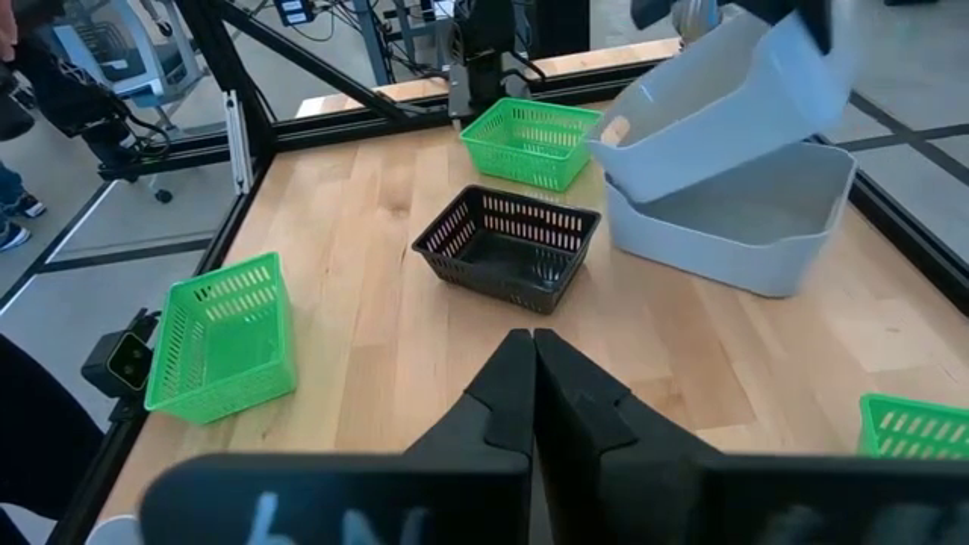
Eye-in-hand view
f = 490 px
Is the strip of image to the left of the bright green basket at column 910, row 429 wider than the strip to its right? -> yes
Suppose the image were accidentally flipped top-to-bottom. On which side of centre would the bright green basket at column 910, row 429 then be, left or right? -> right
